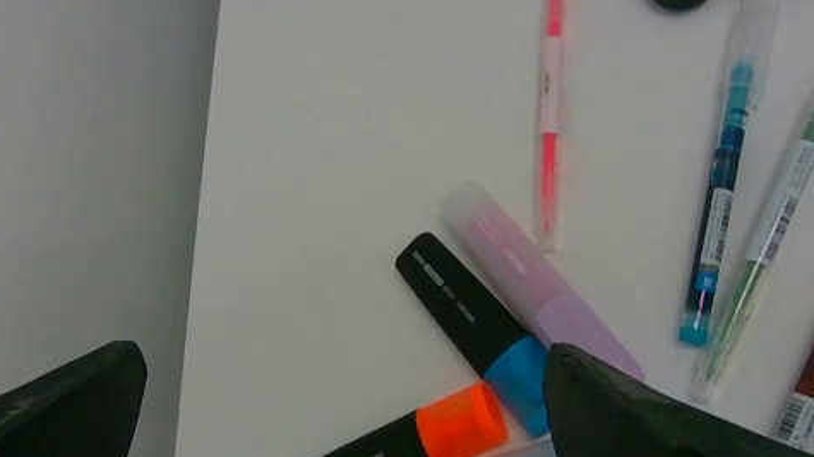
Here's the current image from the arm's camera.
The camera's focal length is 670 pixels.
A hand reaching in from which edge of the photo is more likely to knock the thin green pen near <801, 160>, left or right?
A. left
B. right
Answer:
B. right
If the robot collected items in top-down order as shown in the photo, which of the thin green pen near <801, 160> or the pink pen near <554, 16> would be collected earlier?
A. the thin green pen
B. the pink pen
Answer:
B. the pink pen
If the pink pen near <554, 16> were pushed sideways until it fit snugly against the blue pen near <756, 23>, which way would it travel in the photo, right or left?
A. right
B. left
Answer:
A. right
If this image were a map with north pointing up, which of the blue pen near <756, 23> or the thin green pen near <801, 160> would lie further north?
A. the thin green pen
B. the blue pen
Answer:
B. the blue pen
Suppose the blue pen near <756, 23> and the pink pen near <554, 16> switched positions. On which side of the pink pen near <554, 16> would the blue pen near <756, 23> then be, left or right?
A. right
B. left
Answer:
B. left
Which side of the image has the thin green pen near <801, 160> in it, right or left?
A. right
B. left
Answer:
A. right
